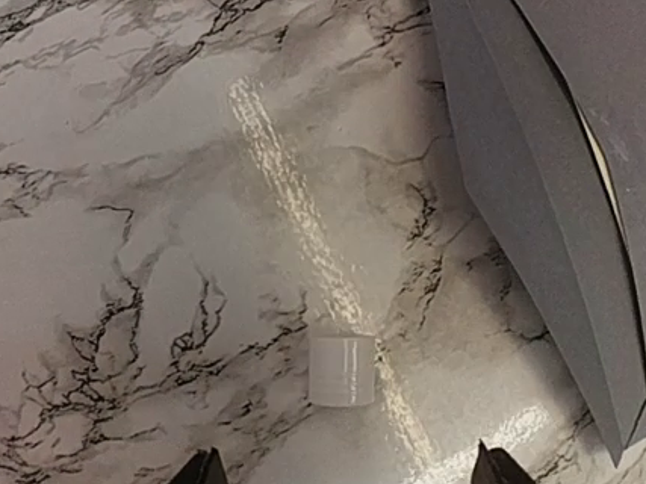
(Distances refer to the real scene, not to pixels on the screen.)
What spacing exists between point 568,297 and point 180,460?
0.474 ft

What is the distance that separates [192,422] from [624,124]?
0.195 m

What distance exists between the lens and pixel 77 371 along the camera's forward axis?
0.157 meters

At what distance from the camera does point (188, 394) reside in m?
0.158

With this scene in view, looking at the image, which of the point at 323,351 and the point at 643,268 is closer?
the point at 323,351

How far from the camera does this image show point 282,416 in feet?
0.522

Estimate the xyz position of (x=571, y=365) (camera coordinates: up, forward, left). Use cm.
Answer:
(-4.4, 16.0, -8.6)

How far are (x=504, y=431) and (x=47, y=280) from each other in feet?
0.546

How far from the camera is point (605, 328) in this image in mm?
168

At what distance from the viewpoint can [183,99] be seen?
172mm

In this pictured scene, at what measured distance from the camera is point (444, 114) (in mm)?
176

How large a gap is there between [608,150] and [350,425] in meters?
0.140

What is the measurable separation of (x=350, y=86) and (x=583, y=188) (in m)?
0.095

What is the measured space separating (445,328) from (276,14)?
0.129 meters

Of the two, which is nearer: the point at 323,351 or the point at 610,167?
the point at 323,351

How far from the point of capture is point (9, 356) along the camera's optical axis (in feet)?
0.511

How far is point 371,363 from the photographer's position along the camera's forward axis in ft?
0.513

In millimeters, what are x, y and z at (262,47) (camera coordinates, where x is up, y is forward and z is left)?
(70, 176, 22)

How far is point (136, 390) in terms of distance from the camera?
0.516ft

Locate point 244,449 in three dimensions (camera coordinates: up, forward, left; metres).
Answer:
(-0.068, 0.157, 0.026)

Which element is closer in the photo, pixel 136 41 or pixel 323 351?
pixel 323 351
